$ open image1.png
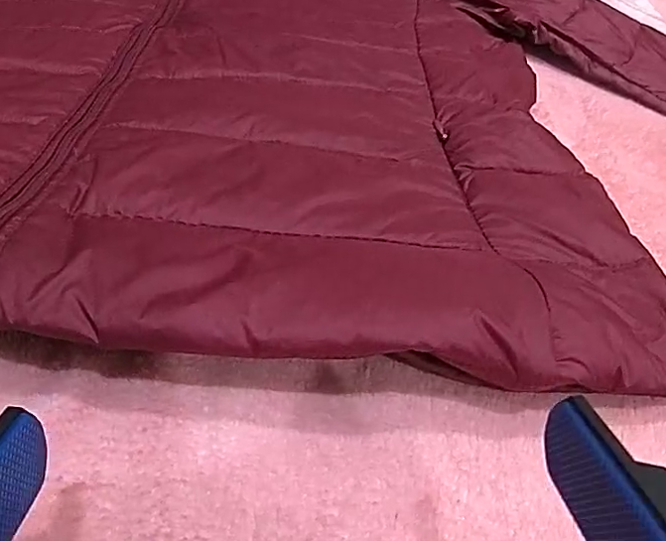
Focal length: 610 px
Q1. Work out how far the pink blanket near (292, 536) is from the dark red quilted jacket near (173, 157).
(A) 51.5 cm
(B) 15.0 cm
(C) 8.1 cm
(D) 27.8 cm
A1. (B)

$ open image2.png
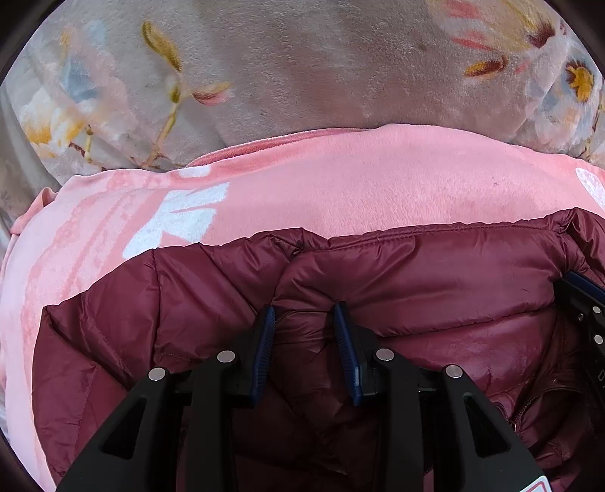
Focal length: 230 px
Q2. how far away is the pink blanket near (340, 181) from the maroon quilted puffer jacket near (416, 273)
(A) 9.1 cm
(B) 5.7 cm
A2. (A)

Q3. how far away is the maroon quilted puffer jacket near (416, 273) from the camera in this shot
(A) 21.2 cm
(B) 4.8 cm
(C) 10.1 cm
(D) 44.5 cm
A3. (C)

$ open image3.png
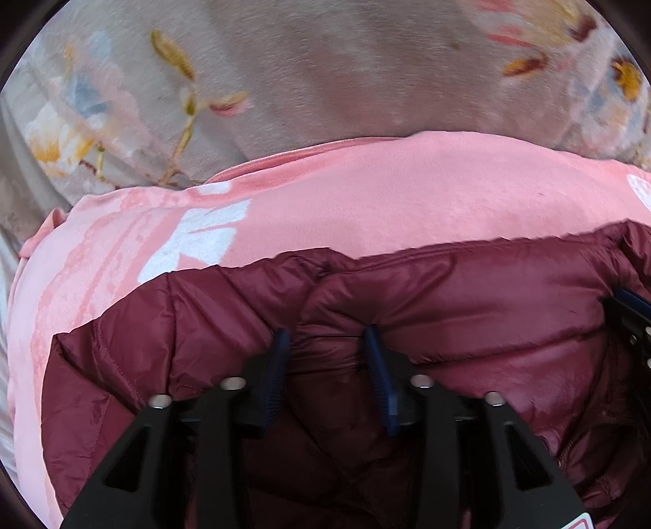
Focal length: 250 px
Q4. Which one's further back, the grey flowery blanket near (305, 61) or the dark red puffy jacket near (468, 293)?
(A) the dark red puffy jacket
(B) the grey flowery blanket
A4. (B)

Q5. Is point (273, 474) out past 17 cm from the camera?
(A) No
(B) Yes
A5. (A)

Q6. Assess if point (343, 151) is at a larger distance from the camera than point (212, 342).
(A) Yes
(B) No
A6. (A)

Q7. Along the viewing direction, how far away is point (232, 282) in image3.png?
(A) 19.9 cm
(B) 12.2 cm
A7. (B)

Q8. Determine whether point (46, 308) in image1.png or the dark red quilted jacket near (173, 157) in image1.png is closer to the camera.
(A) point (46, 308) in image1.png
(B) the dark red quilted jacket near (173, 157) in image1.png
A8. (A)

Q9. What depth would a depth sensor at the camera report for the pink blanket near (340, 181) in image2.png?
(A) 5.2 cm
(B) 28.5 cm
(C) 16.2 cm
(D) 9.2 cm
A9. (C)

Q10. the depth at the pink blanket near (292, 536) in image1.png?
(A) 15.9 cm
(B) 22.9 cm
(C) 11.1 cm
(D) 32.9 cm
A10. (A)

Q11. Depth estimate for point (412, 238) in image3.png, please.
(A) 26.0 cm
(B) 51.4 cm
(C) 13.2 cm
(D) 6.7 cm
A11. (C)

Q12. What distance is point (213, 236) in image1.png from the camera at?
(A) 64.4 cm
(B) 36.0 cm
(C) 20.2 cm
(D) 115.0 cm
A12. (C)

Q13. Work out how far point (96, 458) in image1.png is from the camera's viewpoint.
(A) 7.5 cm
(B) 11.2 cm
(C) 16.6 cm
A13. (C)

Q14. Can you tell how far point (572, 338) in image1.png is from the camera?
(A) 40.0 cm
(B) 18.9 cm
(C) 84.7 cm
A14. (B)

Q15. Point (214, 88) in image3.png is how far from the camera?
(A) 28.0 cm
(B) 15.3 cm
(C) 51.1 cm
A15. (B)

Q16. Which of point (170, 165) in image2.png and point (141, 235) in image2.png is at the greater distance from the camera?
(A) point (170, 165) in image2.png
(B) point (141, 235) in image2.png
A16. (A)

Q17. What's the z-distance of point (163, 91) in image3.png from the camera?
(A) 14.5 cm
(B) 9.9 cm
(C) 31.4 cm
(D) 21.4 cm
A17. (A)

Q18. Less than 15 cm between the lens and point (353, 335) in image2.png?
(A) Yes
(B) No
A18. (A)

